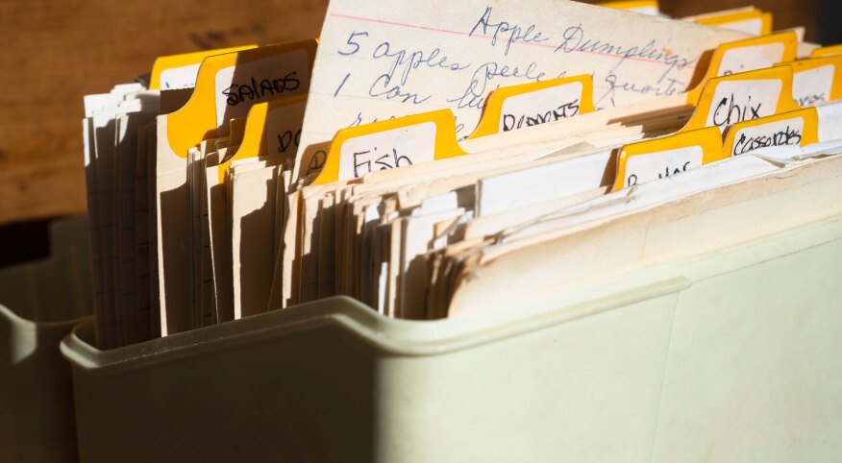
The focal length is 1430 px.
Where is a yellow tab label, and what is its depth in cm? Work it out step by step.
Pixel: (239, 89)
Edges: (166, 134), (314, 43)
Apparent size = sqrt((314 - 166)**2 + (134 - 43)**2) = 174 px
Real size ~ 4.0 cm
Depth = focal length * real size / apparent size = 1430 * 4.0 / 174 = 32.9 cm
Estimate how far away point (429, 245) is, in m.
0.288
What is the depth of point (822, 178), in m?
0.321
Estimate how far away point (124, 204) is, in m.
0.344
